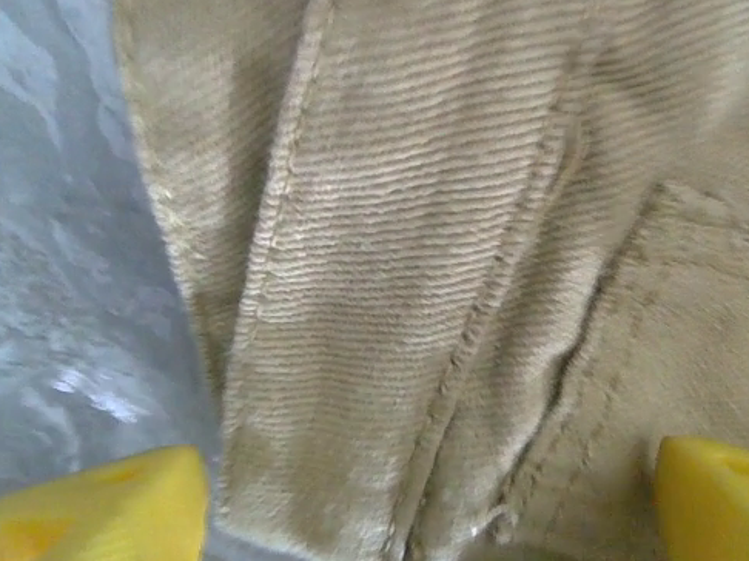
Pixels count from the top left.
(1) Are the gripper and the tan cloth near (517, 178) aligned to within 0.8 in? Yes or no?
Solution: No.
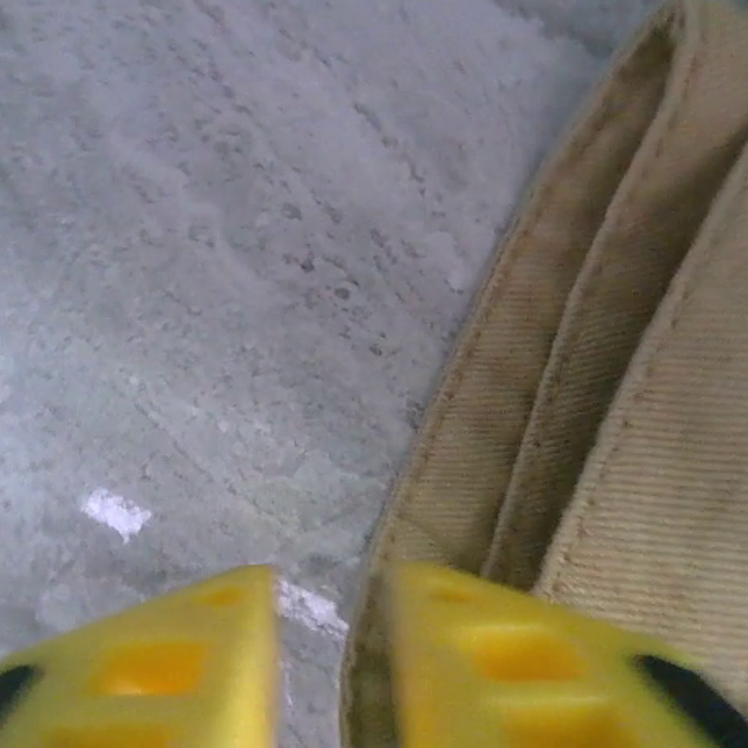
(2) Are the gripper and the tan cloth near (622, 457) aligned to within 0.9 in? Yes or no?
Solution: No.
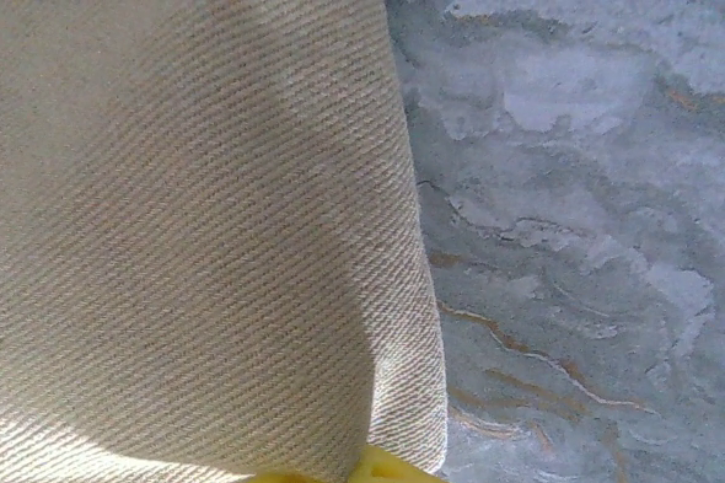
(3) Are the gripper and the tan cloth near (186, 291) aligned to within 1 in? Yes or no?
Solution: No.
